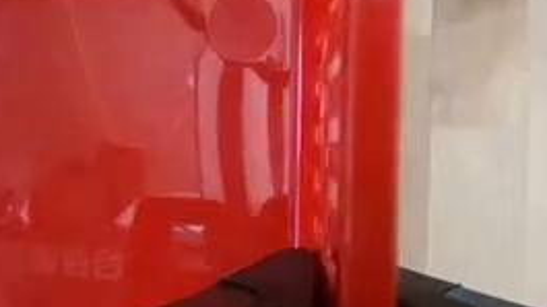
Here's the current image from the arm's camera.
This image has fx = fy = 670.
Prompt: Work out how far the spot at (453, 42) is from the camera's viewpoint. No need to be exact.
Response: Depth: 34 cm.

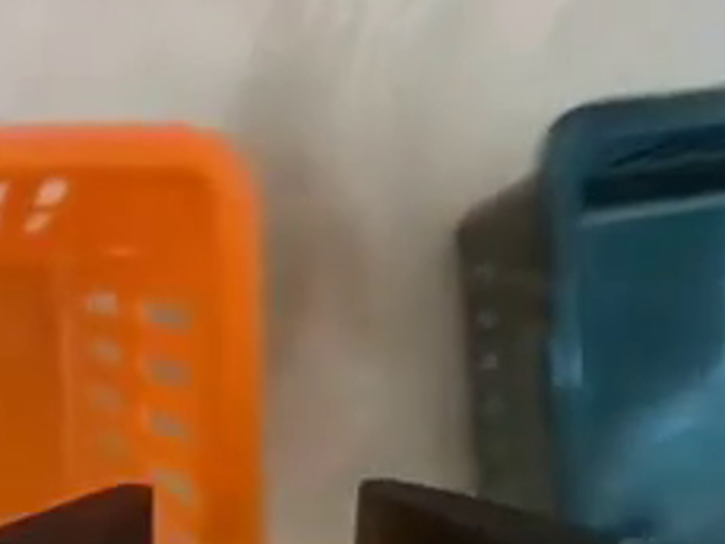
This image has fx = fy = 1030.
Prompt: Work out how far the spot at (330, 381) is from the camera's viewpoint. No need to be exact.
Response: Depth: 20 cm.

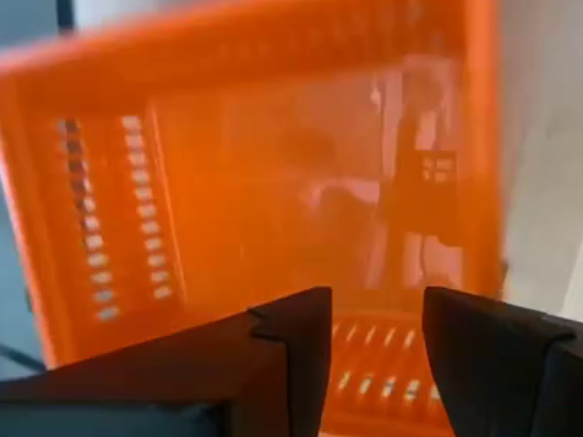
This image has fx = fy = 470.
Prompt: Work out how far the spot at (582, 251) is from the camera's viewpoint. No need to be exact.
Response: Depth: 28 cm.

